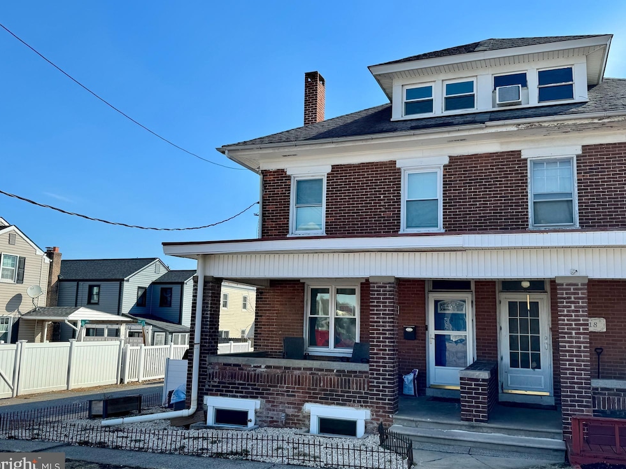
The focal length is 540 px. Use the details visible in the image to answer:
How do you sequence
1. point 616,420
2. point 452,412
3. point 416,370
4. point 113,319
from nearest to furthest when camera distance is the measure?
point 616,420
point 452,412
point 416,370
point 113,319

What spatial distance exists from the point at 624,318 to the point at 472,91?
20.1 ft

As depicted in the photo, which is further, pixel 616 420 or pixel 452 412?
pixel 452 412

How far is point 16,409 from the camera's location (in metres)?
13.8

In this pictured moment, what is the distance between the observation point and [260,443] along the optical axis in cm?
962

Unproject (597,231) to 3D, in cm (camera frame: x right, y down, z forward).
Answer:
(460, -5, 869)

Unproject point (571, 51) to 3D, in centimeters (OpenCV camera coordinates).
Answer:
(585, -415, 1216)

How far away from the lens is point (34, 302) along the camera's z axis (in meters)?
29.3

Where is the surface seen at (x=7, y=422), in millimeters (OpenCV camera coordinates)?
(-6530, 4026, 11444)

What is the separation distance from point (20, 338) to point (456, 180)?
25913 millimetres

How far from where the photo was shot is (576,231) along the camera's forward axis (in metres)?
8.82

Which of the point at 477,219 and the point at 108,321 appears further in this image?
the point at 108,321

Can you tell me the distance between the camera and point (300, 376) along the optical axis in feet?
35.0

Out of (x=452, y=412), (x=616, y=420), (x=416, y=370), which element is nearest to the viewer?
(x=616, y=420)

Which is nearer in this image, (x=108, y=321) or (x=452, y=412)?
(x=452, y=412)

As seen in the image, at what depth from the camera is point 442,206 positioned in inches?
463

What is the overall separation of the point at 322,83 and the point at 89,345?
39.4 ft

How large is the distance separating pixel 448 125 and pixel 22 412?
39.3 feet

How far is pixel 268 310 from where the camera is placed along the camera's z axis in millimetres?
13271

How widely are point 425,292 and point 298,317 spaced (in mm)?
3081

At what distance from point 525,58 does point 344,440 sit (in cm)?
943

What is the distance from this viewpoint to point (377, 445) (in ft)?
30.2

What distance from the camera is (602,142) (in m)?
10.8
